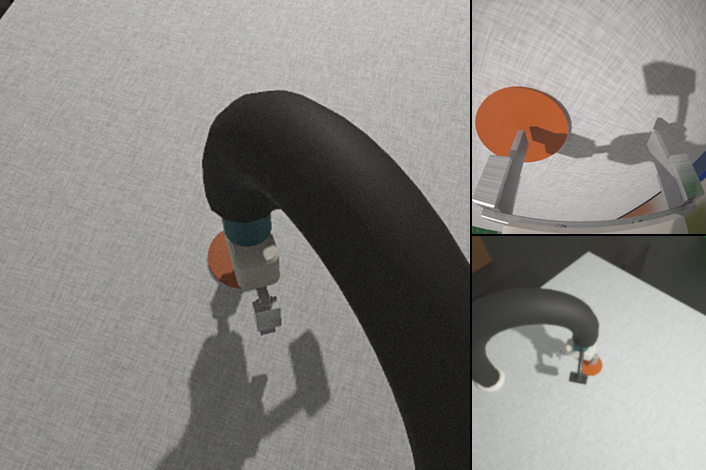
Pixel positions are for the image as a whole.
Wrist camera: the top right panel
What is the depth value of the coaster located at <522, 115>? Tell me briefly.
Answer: Roughly 0.109 m from the viewpoint.
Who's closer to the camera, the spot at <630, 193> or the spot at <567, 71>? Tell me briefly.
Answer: The closer one is the spot at <567, 71>.
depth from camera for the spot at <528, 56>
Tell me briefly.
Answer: It's about 0.089 m away.
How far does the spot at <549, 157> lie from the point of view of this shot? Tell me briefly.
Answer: Depth: 0.152 m.
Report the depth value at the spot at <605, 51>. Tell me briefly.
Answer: I'd estimate 0.102 m.
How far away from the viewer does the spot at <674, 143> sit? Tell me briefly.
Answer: Roughly 0.214 m from the viewpoint.
